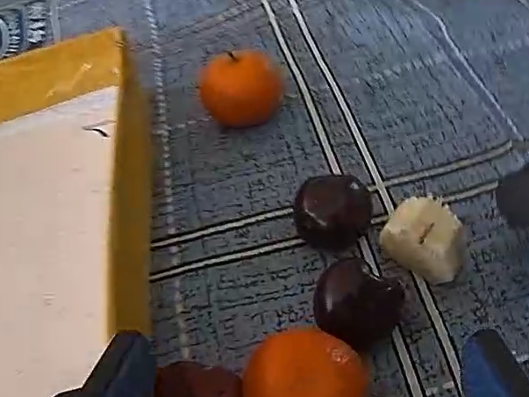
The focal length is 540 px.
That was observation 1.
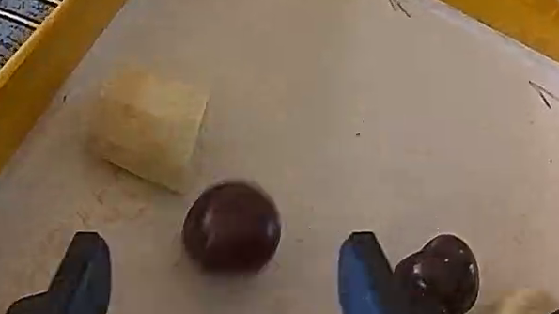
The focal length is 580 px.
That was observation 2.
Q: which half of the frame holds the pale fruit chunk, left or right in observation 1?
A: Right.
